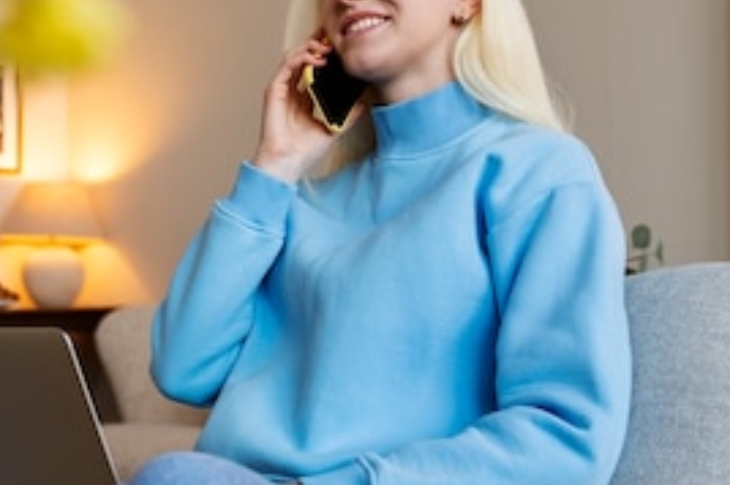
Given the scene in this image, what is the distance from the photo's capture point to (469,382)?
1492mm

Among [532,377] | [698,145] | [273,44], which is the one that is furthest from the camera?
[273,44]

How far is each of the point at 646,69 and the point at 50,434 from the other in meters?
2.19

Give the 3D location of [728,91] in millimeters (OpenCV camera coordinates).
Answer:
(746, -312, 3094)

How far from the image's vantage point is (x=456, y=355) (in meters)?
1.49

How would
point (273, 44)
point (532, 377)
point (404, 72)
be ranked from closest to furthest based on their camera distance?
point (532, 377) → point (404, 72) → point (273, 44)

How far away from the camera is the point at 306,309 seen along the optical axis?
1.61m

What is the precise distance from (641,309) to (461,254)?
20cm

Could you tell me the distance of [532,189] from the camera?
4.89ft

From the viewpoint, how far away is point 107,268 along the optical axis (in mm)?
4915

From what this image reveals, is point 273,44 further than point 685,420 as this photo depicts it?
Yes

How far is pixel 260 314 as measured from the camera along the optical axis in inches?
67.8

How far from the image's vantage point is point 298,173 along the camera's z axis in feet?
5.79

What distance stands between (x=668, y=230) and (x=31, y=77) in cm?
308

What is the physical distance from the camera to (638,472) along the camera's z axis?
1.44 metres

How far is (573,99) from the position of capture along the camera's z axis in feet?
11.1

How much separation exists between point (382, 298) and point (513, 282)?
133 millimetres

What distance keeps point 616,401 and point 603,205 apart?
0.21 m

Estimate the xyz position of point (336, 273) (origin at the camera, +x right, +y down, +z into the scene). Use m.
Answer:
(-0.03, 0.03, 1.56)

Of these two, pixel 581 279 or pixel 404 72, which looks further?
pixel 404 72

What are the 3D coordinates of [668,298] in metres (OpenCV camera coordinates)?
(0.31, 0.06, 1.54)

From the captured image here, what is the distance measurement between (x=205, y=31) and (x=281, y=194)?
2865 millimetres

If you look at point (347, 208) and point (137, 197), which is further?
point (137, 197)
